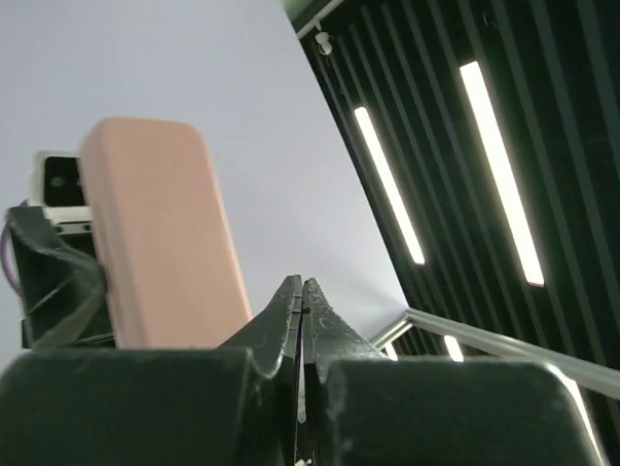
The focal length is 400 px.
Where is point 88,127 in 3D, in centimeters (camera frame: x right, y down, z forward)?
(-41.8, -20.0, 74.6)

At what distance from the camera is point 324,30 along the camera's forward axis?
8.219 ft

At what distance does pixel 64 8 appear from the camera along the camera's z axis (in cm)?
71.7

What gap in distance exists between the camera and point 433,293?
2.93 meters

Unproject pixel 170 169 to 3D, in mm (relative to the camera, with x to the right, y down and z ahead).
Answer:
(-79, -36, 224)

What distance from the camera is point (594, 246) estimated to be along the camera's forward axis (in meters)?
1.81

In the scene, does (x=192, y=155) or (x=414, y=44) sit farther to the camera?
(x=414, y=44)

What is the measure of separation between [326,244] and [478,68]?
4.313 ft

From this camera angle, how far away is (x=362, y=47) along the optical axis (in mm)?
2303

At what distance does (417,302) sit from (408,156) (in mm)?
1272

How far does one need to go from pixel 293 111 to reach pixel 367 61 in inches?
64.83

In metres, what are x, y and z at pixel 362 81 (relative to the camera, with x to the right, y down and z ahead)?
(0.325, -0.939, 2.485)

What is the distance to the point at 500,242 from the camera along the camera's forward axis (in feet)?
7.19

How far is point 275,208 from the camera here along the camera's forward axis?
90.1cm

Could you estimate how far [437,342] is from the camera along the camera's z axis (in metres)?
3.31

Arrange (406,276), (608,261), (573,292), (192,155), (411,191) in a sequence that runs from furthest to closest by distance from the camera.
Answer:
(406,276), (411,191), (573,292), (608,261), (192,155)

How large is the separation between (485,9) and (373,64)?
2.375ft

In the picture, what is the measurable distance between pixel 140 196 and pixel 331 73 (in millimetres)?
2648

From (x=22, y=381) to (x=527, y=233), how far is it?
7.236 ft

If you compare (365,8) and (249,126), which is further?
(365,8)

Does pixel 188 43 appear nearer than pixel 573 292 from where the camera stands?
Yes

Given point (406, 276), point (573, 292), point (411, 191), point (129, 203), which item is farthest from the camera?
point (406, 276)

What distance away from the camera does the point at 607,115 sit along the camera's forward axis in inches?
58.50
